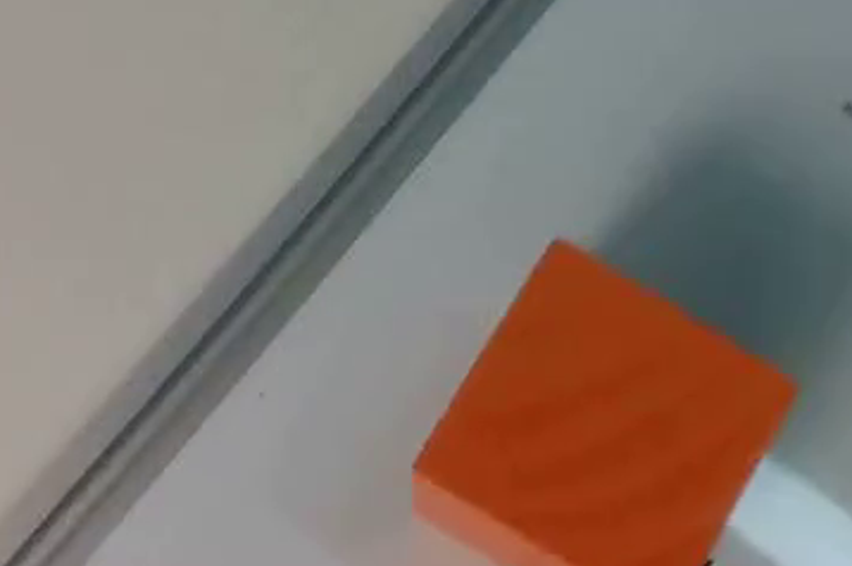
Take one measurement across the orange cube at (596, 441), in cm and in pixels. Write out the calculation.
Physical size ≈ 4.9 cm
Edges: (472, 367), (725, 518)
Size in the image = sqrt((725 - 472)^2 + (518 - 367)^2) = 295 px
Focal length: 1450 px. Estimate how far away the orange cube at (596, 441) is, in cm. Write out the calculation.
Distance from the camera = focal length * physical size / size in the image = 1450 * 4.9 / 295 = 24.1 cm
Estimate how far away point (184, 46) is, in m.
0.312
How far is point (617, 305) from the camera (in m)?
0.251
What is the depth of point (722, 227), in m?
0.312
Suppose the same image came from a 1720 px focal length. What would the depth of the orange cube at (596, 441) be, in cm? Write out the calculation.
Distance from the camera = focal length * physical size / size in the image = 1720 * 4.9 / 295 = 28.6 cm
